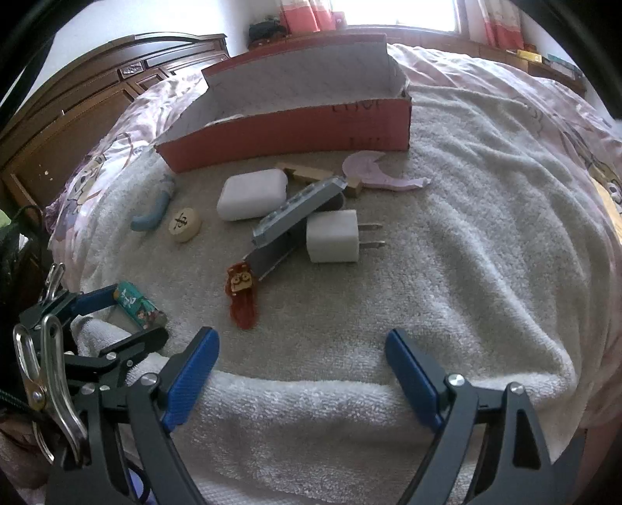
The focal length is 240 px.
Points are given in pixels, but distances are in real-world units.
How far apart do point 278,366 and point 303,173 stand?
0.454ft

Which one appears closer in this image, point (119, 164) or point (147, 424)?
point (147, 424)

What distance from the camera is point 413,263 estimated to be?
5.16 inches

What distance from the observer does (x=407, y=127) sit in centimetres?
15.9

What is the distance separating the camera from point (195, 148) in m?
0.22

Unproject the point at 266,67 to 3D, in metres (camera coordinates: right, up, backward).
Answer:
(-0.049, 0.283, -0.250)

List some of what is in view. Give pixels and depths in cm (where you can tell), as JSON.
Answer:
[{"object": "white charger plug", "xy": [334, 237], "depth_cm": 12.6}, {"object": "wooden headboard", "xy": [78, 116]}, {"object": "red hair clip", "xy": [243, 299], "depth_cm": 13.8}, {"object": "grey-white towel", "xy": [466, 253], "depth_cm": 12.1}]

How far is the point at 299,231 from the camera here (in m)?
0.14

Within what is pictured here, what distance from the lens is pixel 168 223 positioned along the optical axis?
21.0 centimetres

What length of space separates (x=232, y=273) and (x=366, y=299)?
8.1cm

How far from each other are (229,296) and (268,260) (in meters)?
0.03

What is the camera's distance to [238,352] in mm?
131

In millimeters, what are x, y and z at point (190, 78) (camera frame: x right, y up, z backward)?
(-408, 693, -604)

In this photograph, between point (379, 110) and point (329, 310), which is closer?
point (329, 310)

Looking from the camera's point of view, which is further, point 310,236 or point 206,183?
point 206,183

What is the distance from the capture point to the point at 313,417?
8.6 cm

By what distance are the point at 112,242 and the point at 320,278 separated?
0.828ft

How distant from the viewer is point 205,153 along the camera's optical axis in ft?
0.73
